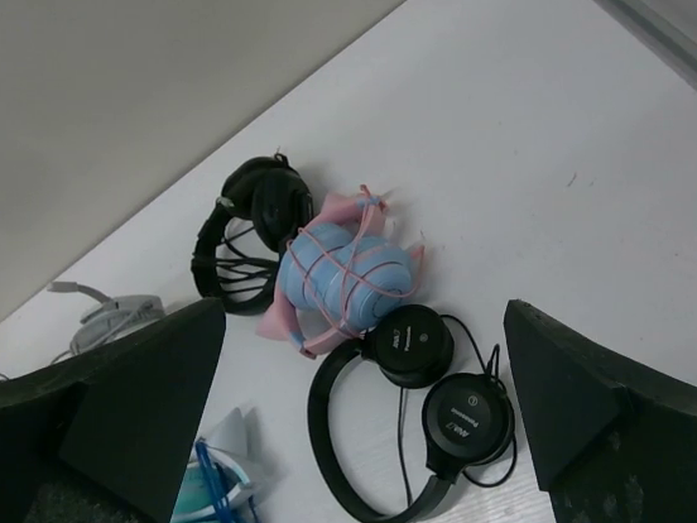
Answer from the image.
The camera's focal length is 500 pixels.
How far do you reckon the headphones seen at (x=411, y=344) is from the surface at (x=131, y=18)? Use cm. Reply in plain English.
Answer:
The straight-line distance between the headphones seen at (x=411, y=344) and the surface at (x=131, y=18) is 47.9 centimeters.
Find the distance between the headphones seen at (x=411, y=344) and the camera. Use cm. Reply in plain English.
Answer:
The photo places the headphones seen at (x=411, y=344) at a depth of 41.5 centimeters.
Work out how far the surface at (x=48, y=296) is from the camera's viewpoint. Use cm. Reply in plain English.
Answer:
From the viewpoint of this photo, the surface at (x=48, y=296) is 85.4 centimeters away.
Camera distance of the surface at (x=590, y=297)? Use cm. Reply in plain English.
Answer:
From the lens, the surface at (x=590, y=297) is about 38.3 centimeters away.
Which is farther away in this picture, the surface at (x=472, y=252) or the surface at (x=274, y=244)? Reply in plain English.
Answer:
In terms of distance to the camera, between the surface at (x=472, y=252) and the surface at (x=274, y=244) the larger belongs to the surface at (x=274, y=244).
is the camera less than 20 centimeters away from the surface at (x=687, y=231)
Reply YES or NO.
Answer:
NO.
